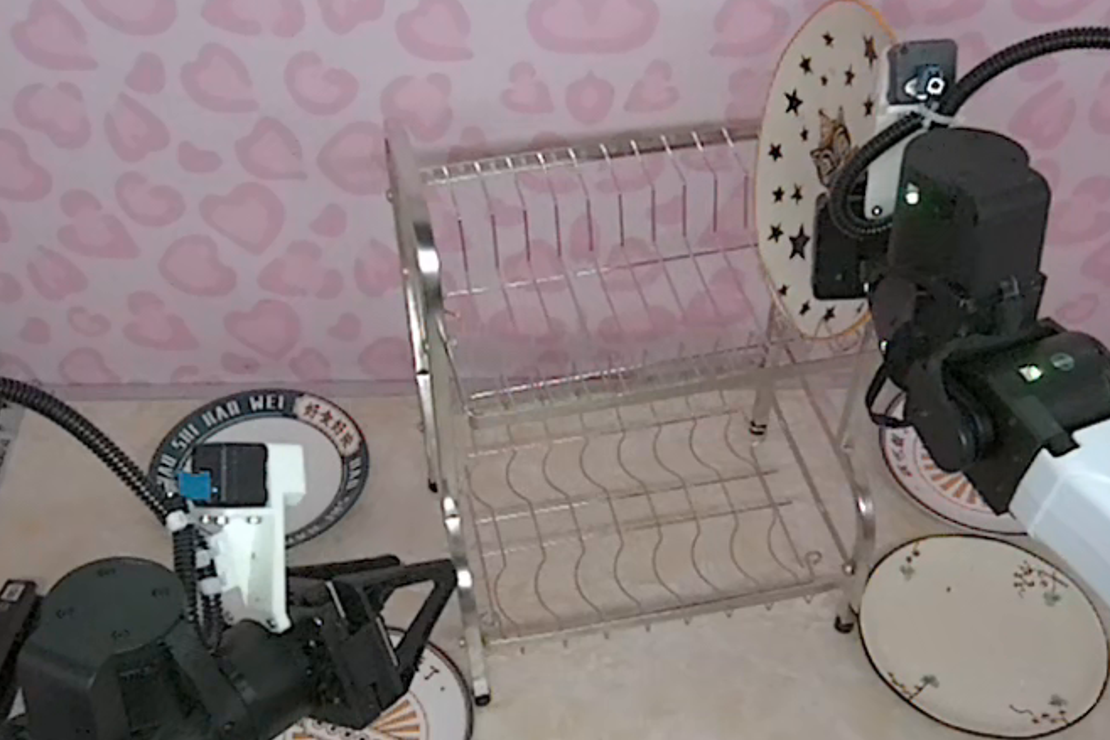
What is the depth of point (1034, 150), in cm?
107.1
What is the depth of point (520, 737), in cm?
99.0
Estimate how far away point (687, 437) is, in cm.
112.7
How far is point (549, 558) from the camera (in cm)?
103.4
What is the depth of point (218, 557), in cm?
59.8
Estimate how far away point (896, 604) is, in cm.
106.5
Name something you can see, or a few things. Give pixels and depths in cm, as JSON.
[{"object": "white plate black text rim", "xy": [334, 450], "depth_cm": 117.2}, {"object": "silver two-tier dish rack", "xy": [636, 417], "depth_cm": 113.9}]
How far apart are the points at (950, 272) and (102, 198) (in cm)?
77.6
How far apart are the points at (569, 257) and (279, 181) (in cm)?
26.8
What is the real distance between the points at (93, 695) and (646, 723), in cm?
58.4
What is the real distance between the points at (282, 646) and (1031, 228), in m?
0.398
